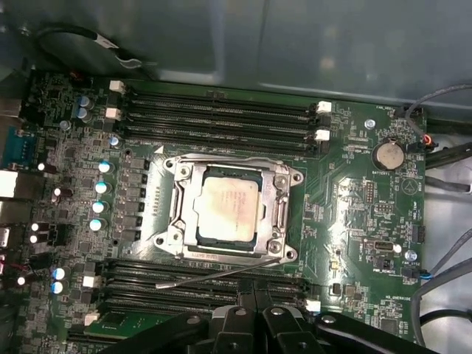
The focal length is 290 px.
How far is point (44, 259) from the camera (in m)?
0.203
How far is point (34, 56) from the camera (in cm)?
18.9
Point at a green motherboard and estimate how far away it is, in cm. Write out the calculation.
Position in the image: (355, 232)
Endpoints: (33, 212), (422, 221)
Size in pixels = √((422 − 33)² + (221 − 212)²) = 389 px
Physical size ≈ 28.4 cm
Depth = focal length × physical size ÷ size in pixels = 290 × 28.4 ÷ 389 = 21.2 cm
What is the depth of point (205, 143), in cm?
21.5
